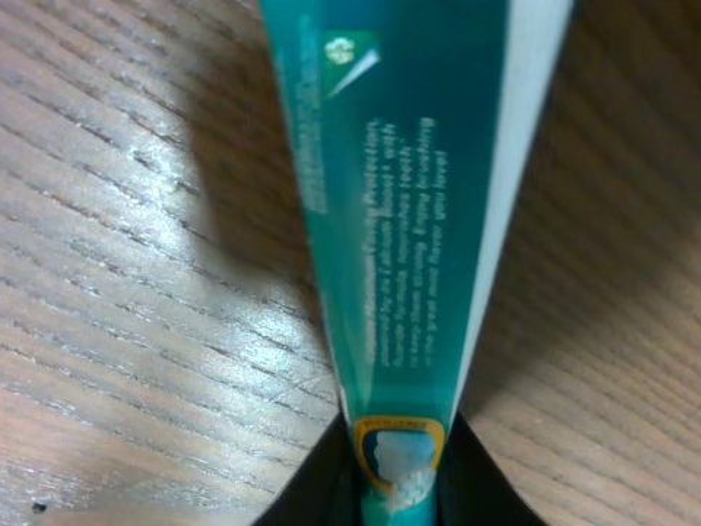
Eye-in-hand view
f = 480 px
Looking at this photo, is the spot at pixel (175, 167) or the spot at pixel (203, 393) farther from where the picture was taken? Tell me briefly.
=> The spot at pixel (203, 393).
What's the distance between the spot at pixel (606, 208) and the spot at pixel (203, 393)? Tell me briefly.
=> My estimate is 7.8 centimeters.
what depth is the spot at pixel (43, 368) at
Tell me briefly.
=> Depth: 8.8 centimeters.
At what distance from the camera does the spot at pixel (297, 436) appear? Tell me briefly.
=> Approximately 9.8 centimeters.
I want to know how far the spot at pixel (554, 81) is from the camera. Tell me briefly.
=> Estimated at 6.1 centimeters.
